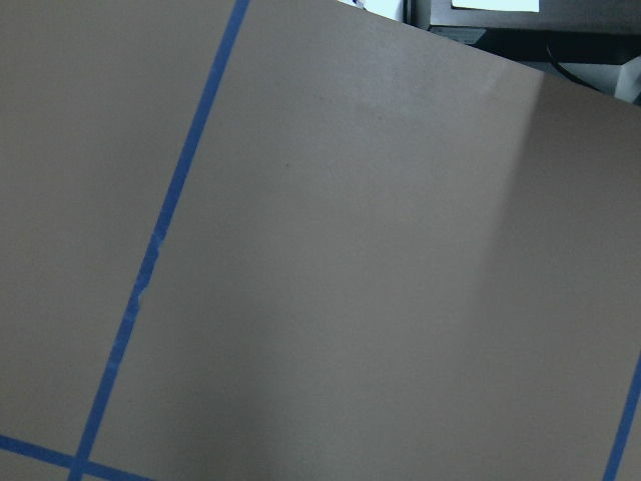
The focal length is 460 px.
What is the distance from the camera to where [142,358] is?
35.0 centimetres

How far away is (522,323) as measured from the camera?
14.52 inches

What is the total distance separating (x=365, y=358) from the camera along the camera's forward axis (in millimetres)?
361

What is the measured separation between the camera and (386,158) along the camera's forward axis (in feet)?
1.20

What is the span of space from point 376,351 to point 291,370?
67mm

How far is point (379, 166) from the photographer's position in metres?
0.36

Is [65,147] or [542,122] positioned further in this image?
[542,122]

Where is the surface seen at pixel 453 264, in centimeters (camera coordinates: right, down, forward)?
(10.4, 2.0, 36.7)

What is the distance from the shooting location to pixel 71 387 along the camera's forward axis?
0.35m

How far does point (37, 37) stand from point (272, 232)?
0.23 meters

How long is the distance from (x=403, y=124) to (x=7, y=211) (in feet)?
1.01

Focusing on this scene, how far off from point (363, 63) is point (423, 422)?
28.6 cm

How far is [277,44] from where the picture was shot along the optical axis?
0.36 metres

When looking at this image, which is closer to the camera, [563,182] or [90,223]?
[90,223]

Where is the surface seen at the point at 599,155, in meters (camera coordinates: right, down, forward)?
(0.226, -0.068, 0.375)

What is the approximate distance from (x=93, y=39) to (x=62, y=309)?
0.21 meters

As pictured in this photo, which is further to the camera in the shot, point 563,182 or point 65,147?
point 563,182

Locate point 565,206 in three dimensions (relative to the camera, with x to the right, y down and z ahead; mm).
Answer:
(196, -26, 373)

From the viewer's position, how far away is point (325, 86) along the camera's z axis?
36.3 centimetres

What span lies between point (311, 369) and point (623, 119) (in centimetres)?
32.3

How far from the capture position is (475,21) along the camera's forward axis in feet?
1.32
